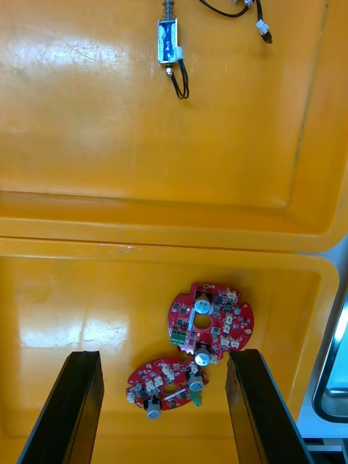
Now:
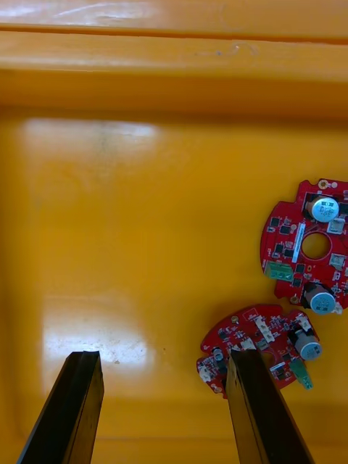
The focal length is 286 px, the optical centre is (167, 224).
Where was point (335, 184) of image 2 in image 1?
[213, 286]
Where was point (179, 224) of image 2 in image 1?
[114, 305]
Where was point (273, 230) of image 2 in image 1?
[175, 310]
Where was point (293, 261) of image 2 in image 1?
[189, 329]
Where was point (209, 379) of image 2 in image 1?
[133, 401]
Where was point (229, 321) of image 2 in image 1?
[145, 367]
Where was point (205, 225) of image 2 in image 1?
[131, 306]
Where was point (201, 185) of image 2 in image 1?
[128, 283]
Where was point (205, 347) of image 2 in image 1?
[130, 381]
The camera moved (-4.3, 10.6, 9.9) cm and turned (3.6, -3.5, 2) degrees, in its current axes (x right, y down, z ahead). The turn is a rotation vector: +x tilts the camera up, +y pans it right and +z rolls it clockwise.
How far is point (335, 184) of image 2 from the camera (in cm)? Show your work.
Same point in image 1: (213, 286)
Lens distortion: small
Corrected for the turn = (213, 286) rotated by (-3.6, 3.5, -2) degrees = (235, 304)
Parallax in y = 304 - 184 = 120 px
Pixels from centre = 304 - 224 = 80 px
Depth = (focal length × move down - pixels from centre × move ahead) / parallax = (286 × 10.6 - 80 × 9.9) / 120 = (3031.6 - 792) / 120 = 2239.6 / 120 = 18.7 cm
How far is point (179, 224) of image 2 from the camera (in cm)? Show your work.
Same point in image 1: (114, 305)
Lens distortion: small
Corrected for the turn = (114, 305) rotated by (-3.6, 3.5, -2) degrees = (134, 325)
Parallax in y = 325 - 224 = 101 px
Pixels from centre = 325 - 224 = 101 px
Depth = (focal length × move down - pixels from centre × move ahead) / parallax = (286 × 10.6 - 101 × 9.9) / 101 = (3031.6 - 999.9) / 101 = 2031.7 / 101 = 20.1 cm
